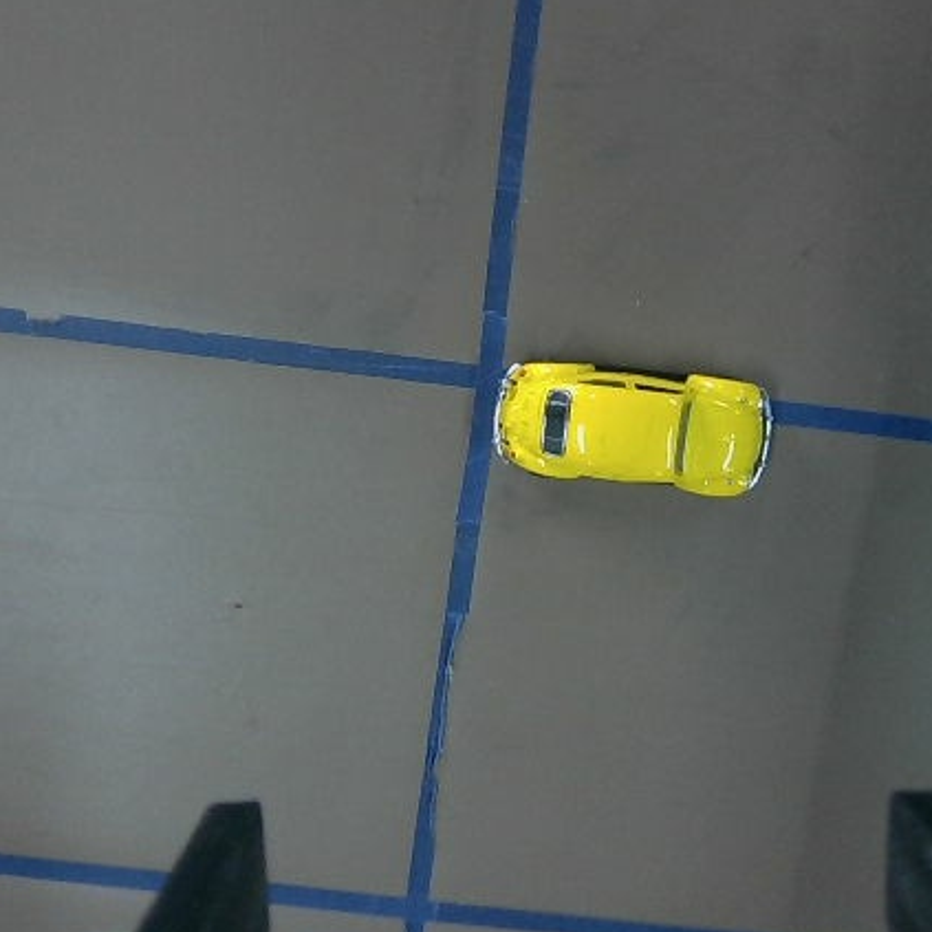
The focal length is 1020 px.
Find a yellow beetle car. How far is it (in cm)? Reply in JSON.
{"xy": [569, 421], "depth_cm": 39.7}
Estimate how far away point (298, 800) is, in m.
0.450
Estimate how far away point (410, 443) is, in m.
0.428
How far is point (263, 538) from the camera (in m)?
0.432
